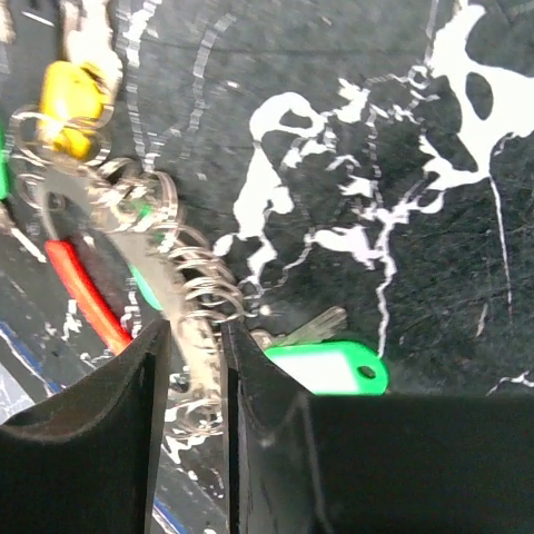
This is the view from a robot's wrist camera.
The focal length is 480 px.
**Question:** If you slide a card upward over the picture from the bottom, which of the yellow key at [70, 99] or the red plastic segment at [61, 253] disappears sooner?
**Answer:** The red plastic segment

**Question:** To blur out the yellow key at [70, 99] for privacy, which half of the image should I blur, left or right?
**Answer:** Left

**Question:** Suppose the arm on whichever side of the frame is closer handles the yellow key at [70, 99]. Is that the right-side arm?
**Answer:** No

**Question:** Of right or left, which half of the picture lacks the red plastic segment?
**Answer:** Right

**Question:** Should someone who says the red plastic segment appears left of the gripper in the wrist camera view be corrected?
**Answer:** No

